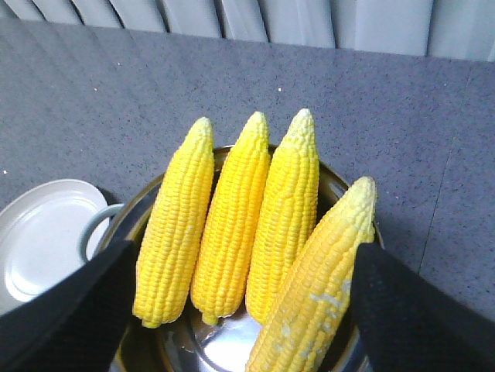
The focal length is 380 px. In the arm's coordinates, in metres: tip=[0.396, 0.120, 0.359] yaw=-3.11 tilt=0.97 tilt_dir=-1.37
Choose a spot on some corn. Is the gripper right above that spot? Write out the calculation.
Corn: pixel (167, 257)
Spot straight below the gripper: (303, 356)
Gap right in the picture ≈ -0.108 m
Gap up in the picture ≈ 0.078 m
Picture right, in the arm's axes = (cos(yaw), sin(yaw)) = (cos(-3.11), sin(-3.11)) = (-1.000, -0.032)
Picture up, in the arm's axes = (-sin(yaw), cos(yaw)) = (0.032, -1.000)
Move = gap right × picture right + gap up × picture up = -0.108 × (-1.000, -0.032) + 0.078 × (0.032, -1.000) = (0.110, -0.075) m
Goal = tip + move = (0.396, 0.120) + (0.110, -0.075) = (0.506, 0.045) m
Distance to move = √(0.110² + (-0.075)²) = 0.133 m
Lined up (within 0.02 m)? 0.133 ≥ 0.02, so no
